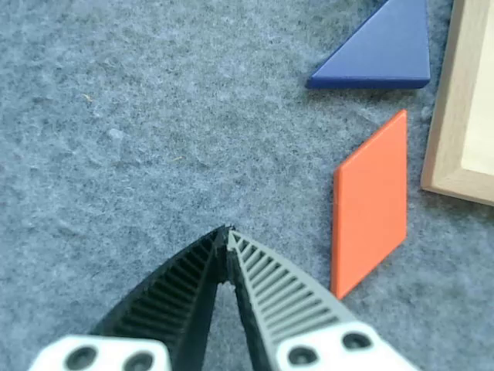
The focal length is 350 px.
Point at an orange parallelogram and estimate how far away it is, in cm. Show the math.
Location: (370, 205)
Edge pixels: (333, 203), (407, 205)
Size in pixels = sqrt((407 - 333)^2 + (205 - 203)^2) = 74 px
Physical size: about 2.6 cm
Distance = focal length * physical size / size in pixels = 350 * 2.6 / 74 = 12.3 cm
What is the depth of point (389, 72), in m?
0.131
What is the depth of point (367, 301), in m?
0.132
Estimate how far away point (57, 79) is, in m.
0.139
